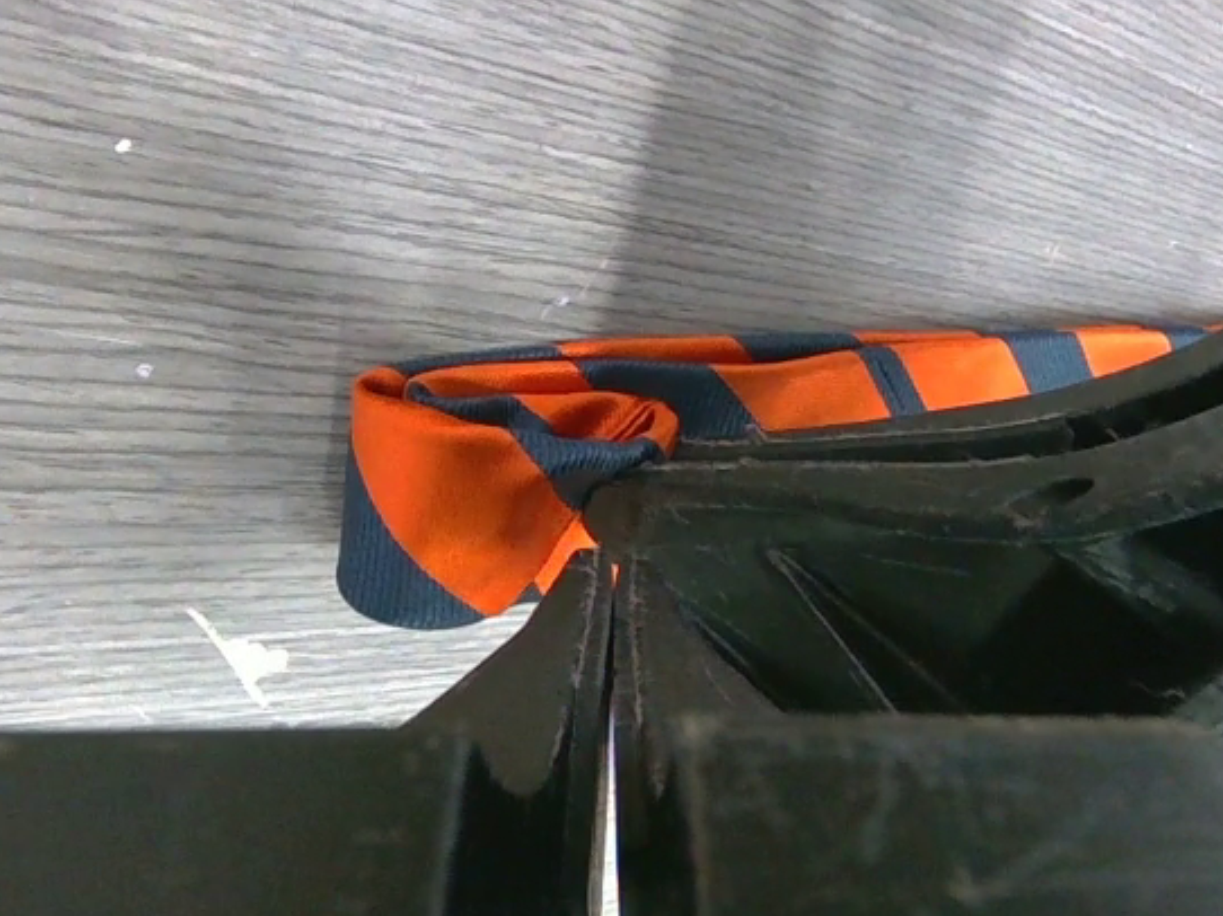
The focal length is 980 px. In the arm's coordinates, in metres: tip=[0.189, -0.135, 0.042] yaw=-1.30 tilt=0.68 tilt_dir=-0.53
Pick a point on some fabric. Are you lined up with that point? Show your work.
Fabric: at (495, 429)
Where the gripper would land, going straight down: (521, 494)
Gap right in the picture ≈ -0.012 m
Gap up in the picture ≈ 0.022 m
Picture right, in the arm's axes = (cos(yaw), sin(yaw)) = (cos(-1.30), sin(-1.30)) = (0.267, -0.964)
Picture up, in the arm's axes = (-sin(yaw), cos(yaw)) = (0.964, 0.267)
Move = gap right × picture right + gap up × picture up = -0.012 × (0.267, -0.964) + 0.022 × (0.964, 0.267) = (0.018, 0.017) m
Goal = tip + move = (0.189, -0.135) + (0.018, 0.017) = (0.207, -0.118) m
Length of the move = √(0.018² + 0.017²) = 0.025 m
Lined up (within 0.02 m)? 0.025 ≥ 0.02, so no
